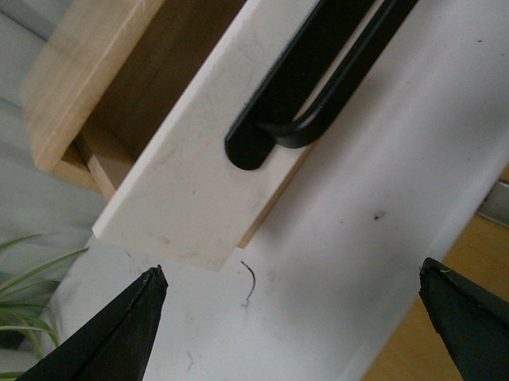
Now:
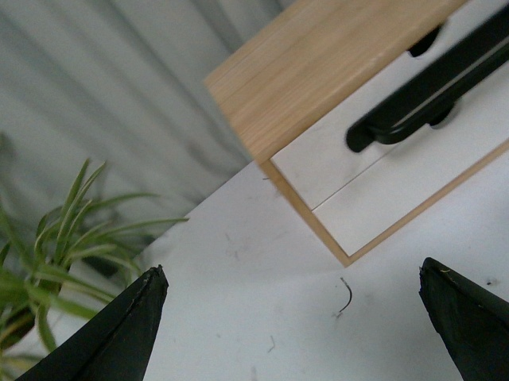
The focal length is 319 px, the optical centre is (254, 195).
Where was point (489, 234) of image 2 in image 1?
[367, 164]
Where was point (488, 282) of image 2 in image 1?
[376, 217]
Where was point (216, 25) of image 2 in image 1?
[17, 16]
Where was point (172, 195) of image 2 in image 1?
[58, 228]
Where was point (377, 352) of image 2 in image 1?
[290, 333]
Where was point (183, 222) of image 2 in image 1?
[83, 254]
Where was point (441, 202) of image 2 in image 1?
[318, 145]
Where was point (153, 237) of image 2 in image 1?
[57, 281]
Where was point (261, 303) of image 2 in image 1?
[172, 318]
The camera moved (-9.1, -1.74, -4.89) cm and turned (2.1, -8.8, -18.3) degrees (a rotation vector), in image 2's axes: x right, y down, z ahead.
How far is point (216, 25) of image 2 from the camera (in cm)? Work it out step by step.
Match in image 1: (17, 16)
Lens distortion: small
With the camera's turn undone = (17, 16) rotated by (-2.1, 8.8, 18.3) degrees = (146, -7)
Parallax in x = 146 - 216 = -70 px
Pixels from centre = 146 - 254 = -108 px
Depth = (focal length * move right - pixels from centre * move ahead) / parallax = (319 * (-9.1) - (-108) * (-4.89)) / (-70) = (-2902.9 - 528.12) / (-70) = -3431.02 / (-70) = 49.0 cm
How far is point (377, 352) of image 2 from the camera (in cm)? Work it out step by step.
Match in image 1: (290, 333)
Lens distortion: small
With the camera's turn undone = (290, 333) rotated by (-2.1, 8.8, 18.3) degrees = (292, 362)
Parallax in x = 292 - 377 = -85 px
Pixels from centre = 292 - 254 = 38 px
Depth = (focal length * move right - pixels from centre * move ahead) / parallax = (319 * (-9.1) - 38 * (-4.89)) / (-85) = (-2902.9 - (-185.82)) / (-85) = -2717.08 / (-85) = 32.0 cm
